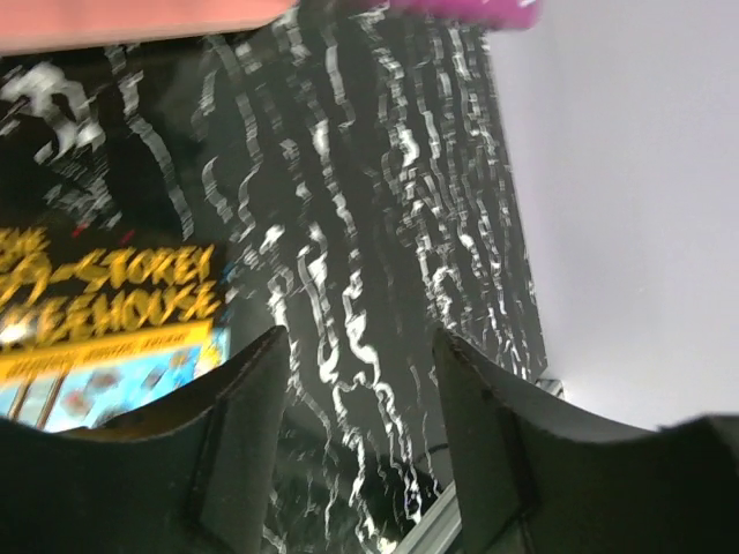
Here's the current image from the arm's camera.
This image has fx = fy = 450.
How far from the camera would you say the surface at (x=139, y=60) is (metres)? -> Close to 0.258m.
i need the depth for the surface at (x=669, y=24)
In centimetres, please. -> That's 52.6cm.
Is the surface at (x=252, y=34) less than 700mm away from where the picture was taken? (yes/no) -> Yes
